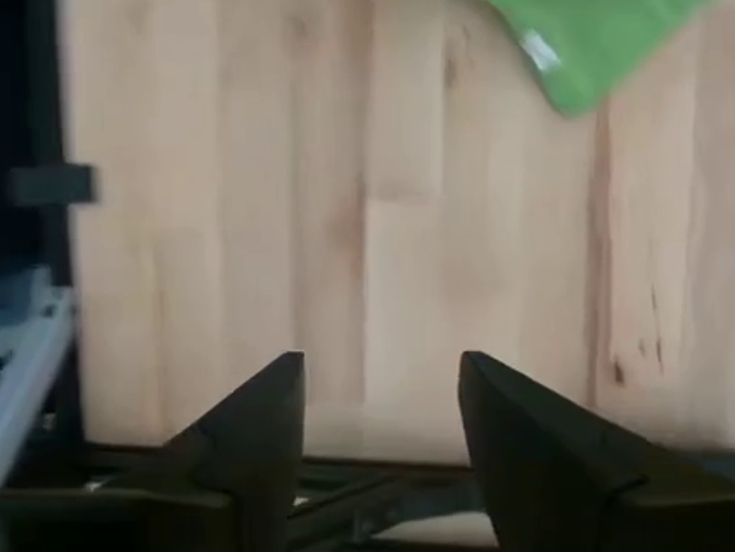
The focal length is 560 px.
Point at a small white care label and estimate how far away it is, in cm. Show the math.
Position in the image: (540, 51)
Opposite edges: (526, 33), (553, 68)
Size in the image = sqrt((553 - 526)^2 + (68 - 33)^2) = 44 px
Real size: about 2.6 cm
Distance = focal length * real size / size in the image = 560 * 2.6 / 44 = 33.1 cm
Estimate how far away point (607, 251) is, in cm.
33.2
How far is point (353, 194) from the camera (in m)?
0.348
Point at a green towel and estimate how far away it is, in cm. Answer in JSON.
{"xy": [590, 12], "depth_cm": 31.5}
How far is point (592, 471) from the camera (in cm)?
6.4
